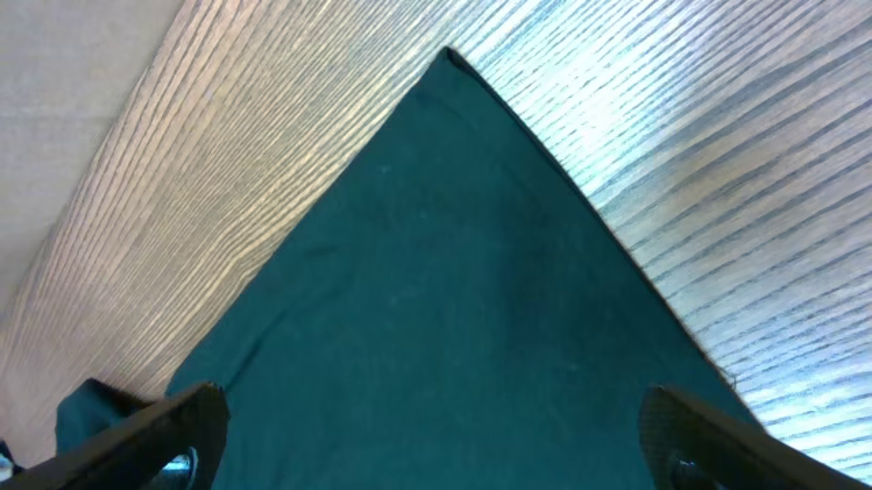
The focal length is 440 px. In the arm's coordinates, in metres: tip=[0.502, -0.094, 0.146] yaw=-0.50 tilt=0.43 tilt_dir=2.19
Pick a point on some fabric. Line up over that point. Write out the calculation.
Fabric: pixel (446, 339)
Where the gripper would land: (544, 246)
Gap right in the image ≈ -0.054 m
Gap up in the image ≈ -0.065 m
Image right, in the arm's axes = (cos(yaw), sin(yaw)) = (cos(-0.50), sin(-0.50)) = (0.878, -0.479)
Image up, in the arm's axes = (-sin(yaw), cos(yaw)) = (0.479, 0.878)
Move = gap right × image right + gap up × image up = -0.054 × (0.878, -0.479) + (-0.065) × (0.479, 0.878) = (-0.079, -0.031) m
Target = tip + move = (0.502, -0.094) + (-0.079, -0.031) = (0.423, -0.125) m
Length of the move = √((-0.079)² + (-0.031)²) = 0.085 m
Lined up before the move (within 0.02 m)? 0.085 ≥ 0.02, so no
